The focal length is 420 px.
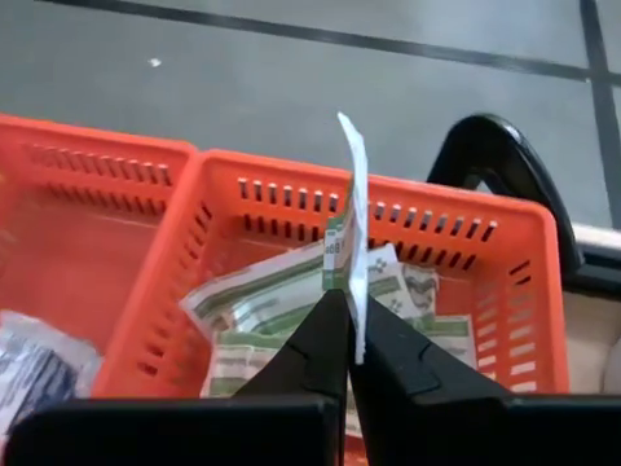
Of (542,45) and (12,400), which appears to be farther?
(542,45)

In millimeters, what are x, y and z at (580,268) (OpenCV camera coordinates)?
(132, 17, 204)

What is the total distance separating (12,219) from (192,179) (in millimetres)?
114

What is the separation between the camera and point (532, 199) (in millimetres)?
196

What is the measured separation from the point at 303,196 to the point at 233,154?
3.6 centimetres

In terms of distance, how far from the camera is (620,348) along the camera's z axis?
191 mm

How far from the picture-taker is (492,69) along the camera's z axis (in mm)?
1546

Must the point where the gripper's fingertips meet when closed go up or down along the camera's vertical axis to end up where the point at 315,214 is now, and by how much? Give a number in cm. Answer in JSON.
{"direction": "up", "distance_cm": 2.7}

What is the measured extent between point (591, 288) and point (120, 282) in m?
0.23

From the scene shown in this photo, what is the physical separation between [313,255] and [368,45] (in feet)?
5.28

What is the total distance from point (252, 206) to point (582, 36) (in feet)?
6.48

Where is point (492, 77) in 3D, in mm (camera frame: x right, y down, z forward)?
(664, -570, 1527)

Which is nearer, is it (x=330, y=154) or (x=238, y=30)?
(x=330, y=154)

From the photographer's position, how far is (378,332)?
80mm

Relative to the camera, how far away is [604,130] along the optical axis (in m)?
1.41

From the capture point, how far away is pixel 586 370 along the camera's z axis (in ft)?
0.65

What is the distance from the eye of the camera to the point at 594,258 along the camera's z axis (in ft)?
0.68

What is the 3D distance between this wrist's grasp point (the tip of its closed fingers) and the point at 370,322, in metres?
0.03

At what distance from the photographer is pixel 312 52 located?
5.185ft

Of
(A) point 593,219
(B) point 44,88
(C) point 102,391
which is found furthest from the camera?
(B) point 44,88

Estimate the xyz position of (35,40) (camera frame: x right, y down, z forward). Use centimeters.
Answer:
(-106.0, -74.0, 159.8)

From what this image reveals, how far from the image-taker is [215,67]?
1.54m

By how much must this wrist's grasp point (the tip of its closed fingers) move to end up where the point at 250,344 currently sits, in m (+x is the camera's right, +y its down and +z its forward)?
(-0.035, 0.027, 0.061)

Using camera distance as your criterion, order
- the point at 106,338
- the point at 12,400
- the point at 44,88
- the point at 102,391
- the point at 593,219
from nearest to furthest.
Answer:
the point at 102,391 < the point at 12,400 < the point at 106,338 < the point at 593,219 < the point at 44,88

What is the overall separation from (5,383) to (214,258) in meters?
0.10

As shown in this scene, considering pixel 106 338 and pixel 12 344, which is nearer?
pixel 12 344

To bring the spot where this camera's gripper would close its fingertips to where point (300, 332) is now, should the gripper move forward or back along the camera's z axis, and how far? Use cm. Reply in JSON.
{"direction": "back", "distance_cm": 3.0}
